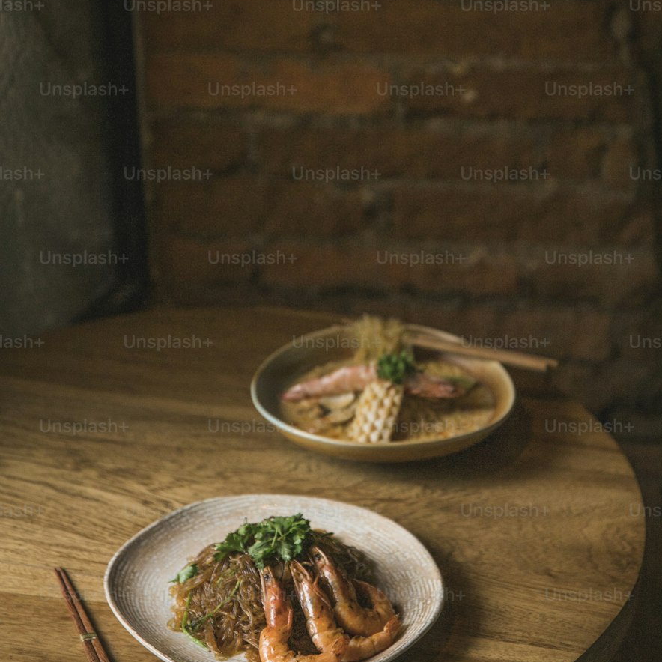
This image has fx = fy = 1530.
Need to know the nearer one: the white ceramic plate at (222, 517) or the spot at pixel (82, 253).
The white ceramic plate at (222, 517)
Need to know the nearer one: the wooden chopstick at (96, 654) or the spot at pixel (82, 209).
The wooden chopstick at (96, 654)
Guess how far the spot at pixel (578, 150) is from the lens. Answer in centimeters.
~189.1 centimeters
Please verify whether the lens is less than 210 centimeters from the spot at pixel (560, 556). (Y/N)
Y
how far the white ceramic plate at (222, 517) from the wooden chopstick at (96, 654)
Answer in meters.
~0.195 meters
